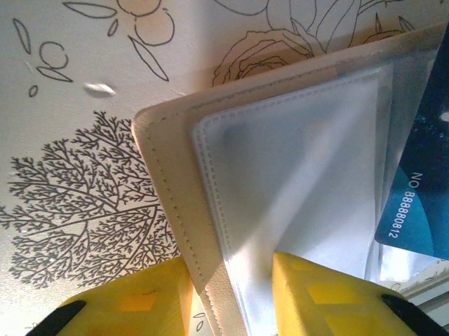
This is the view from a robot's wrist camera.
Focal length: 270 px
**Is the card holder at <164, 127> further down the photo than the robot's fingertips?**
No

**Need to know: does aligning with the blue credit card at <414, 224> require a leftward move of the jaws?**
No

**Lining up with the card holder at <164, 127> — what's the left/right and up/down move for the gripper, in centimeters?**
Left 1.7 centimetres; up 5.2 centimetres

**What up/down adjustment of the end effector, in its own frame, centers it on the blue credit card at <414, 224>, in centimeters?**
Up 1.5 centimetres

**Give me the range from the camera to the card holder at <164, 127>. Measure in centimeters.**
6.6 centimetres

